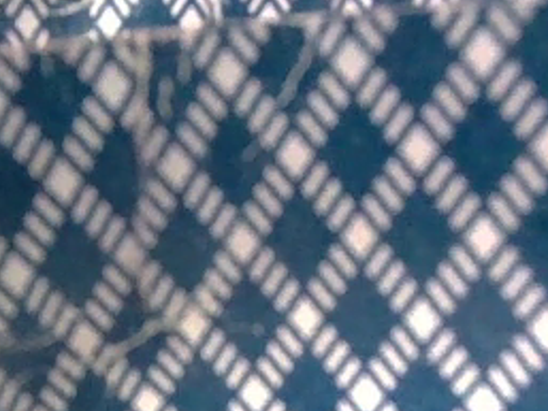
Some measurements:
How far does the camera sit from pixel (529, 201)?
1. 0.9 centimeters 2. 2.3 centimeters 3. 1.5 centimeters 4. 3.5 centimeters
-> 4.
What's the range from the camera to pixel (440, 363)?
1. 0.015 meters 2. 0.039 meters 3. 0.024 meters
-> 2.
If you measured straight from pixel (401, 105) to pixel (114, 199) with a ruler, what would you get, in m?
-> 0.014 meters
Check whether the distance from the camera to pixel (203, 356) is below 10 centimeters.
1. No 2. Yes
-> 2.
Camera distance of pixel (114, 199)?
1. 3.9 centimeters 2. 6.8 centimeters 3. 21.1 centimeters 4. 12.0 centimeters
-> 1.
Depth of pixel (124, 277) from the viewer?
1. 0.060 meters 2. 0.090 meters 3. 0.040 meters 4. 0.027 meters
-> 3.
